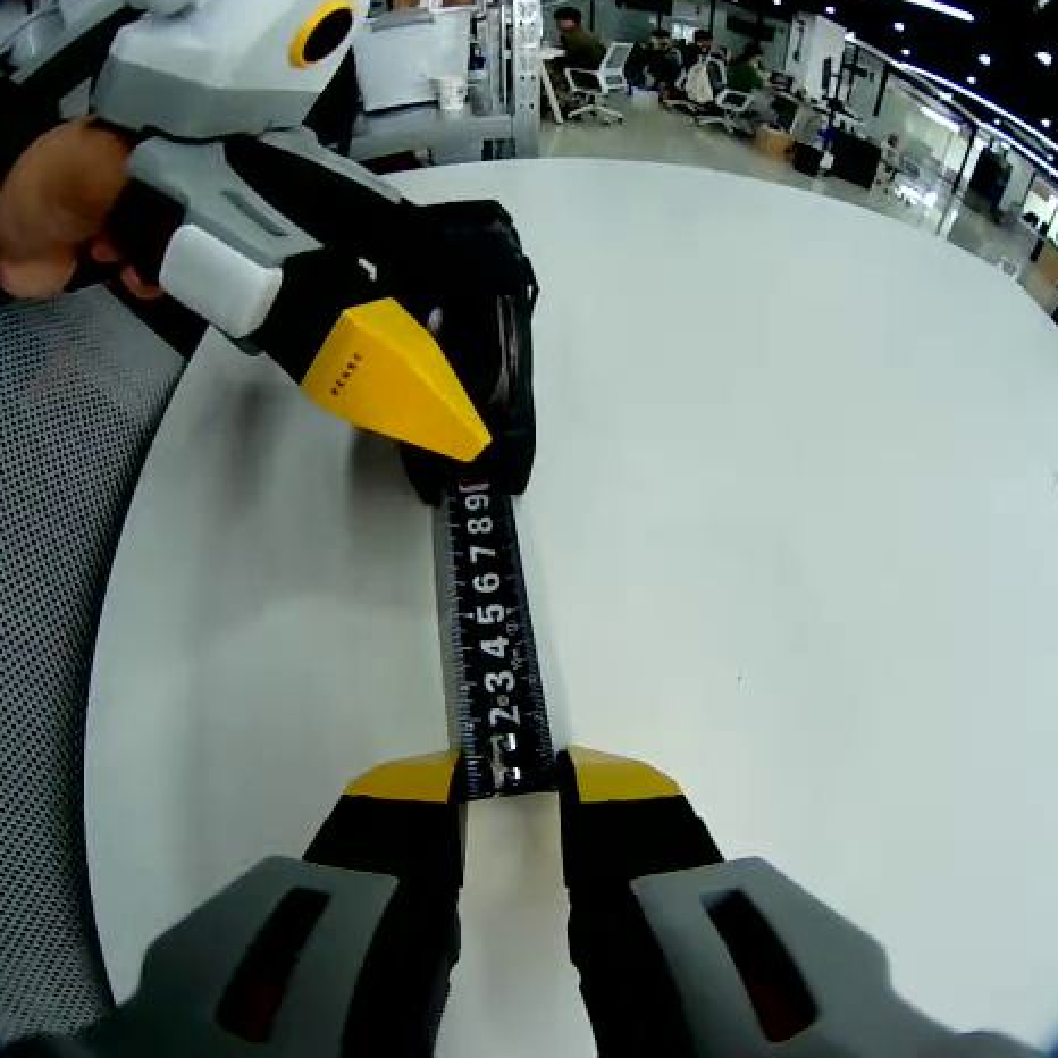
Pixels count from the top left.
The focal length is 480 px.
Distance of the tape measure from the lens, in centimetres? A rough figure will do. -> 12
